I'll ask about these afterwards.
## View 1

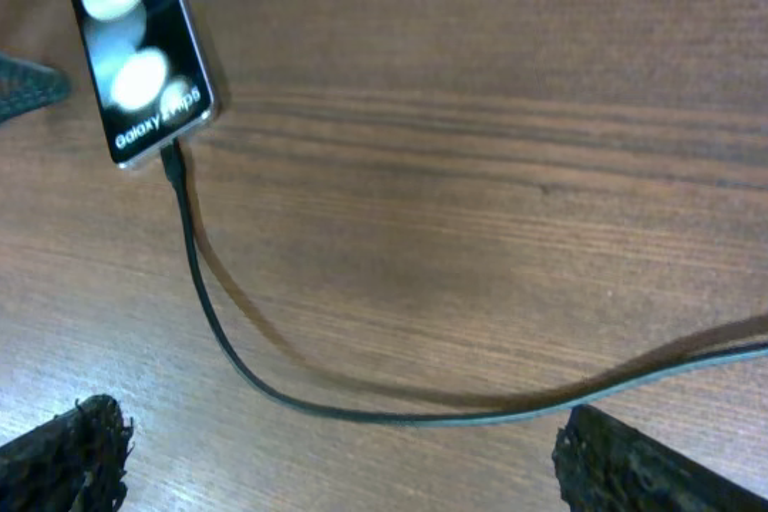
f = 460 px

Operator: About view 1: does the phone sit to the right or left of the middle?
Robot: Left
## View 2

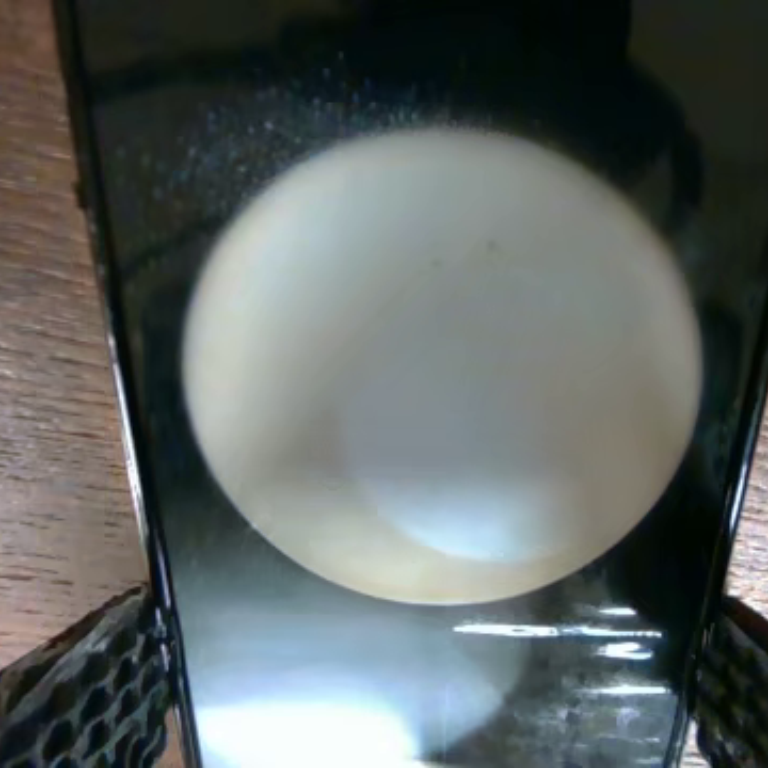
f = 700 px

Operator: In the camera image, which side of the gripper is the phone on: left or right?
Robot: Right
